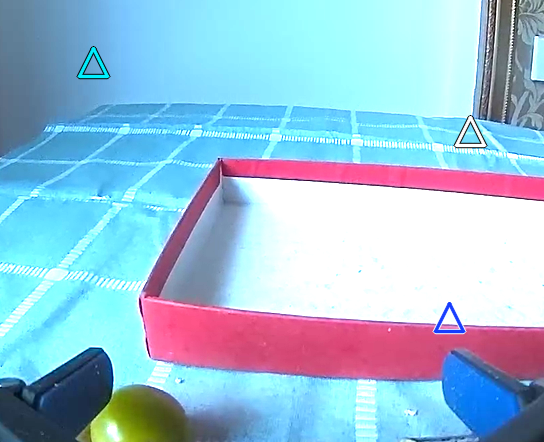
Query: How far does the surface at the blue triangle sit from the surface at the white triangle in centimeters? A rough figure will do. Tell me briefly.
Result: Straight line: 45 cm.
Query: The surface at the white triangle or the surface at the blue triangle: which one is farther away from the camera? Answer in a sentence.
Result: The surface at the white triangle lies farther out.
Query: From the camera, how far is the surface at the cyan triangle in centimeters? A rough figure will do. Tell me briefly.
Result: Somewhere near 83 cm.
